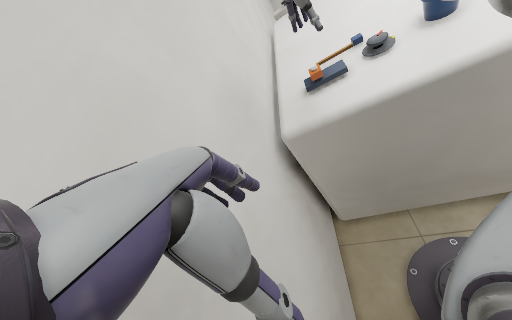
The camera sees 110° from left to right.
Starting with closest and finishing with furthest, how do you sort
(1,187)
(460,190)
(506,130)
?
1. (1,187)
2. (506,130)
3. (460,190)

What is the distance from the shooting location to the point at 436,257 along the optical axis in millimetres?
917

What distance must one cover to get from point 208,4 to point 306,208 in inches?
37.36

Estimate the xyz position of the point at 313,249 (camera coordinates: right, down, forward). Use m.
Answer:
(0.245, 0.381, 0.773)

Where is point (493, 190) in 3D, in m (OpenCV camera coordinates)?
(1.196, 0.154, 0.915)

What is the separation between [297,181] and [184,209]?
86.9 centimetres

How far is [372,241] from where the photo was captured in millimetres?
1135

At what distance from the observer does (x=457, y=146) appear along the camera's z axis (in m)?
0.70

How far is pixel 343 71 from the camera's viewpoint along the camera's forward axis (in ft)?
2.23

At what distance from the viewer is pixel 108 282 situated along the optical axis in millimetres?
46

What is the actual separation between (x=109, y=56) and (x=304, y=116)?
0.58 metres

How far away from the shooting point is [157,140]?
0.30m

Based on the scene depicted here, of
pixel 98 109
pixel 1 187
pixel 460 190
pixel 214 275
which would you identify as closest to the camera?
pixel 214 275

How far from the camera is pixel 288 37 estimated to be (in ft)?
4.18

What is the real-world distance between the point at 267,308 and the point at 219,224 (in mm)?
62

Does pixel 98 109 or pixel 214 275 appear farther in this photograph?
pixel 98 109

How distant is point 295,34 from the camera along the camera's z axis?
4.043 ft

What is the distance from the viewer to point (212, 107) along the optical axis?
0.47 m

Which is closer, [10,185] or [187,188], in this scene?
[187,188]

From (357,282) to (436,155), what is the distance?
81.7cm

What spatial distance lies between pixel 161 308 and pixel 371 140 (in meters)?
0.77

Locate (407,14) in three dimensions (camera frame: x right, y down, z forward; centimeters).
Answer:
(58.2, -55.9, 69.7)

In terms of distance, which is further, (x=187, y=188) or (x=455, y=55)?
(x=455, y=55)
